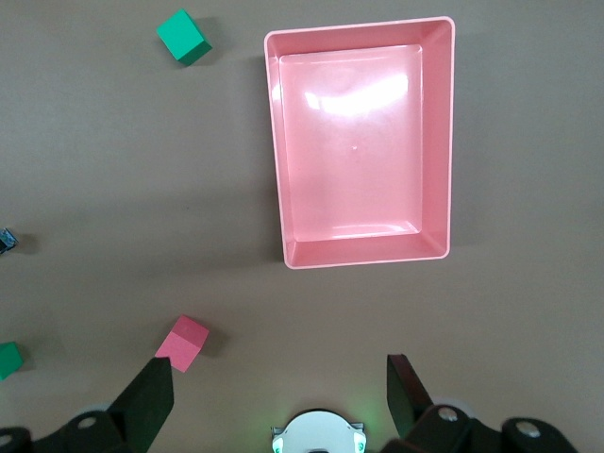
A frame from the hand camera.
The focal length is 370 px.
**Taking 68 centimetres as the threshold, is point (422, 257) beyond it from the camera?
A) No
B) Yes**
A

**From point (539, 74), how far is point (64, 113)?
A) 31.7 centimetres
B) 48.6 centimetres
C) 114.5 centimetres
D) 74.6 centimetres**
D

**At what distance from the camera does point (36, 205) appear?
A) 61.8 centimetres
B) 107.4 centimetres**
A

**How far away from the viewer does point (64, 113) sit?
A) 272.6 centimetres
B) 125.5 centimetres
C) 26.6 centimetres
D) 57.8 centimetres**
D

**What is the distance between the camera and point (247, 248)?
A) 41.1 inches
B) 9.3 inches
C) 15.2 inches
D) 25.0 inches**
D

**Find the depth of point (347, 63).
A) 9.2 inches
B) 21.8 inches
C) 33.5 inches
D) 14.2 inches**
B

